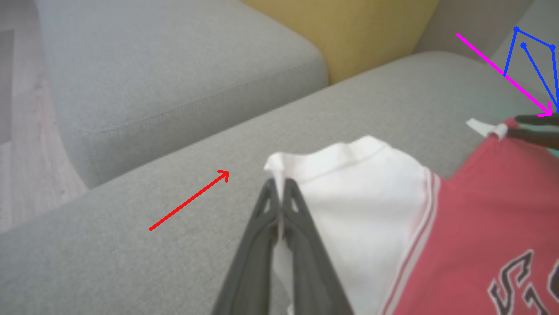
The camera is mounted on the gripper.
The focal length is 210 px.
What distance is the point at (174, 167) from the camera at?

23.7 cm

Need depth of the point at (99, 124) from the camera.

30.4 cm

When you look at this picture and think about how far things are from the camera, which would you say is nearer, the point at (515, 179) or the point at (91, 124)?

the point at (515, 179)

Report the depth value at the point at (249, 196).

20.3 cm

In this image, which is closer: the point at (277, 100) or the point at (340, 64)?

the point at (277, 100)

